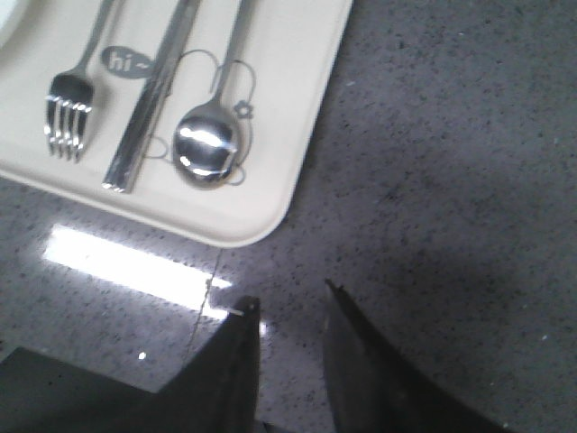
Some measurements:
### Camera distance of pixel <407, 395>? Spell it out.
Sixty-nine millimetres

### Q: distance between pixel <155, 356> and pixel <161, 36>? Spell it out.
One hundred eighty-four millimetres

### Is the separation between pixel <517, 193> and the camera under 530 millimetres? (yes/no)
Yes

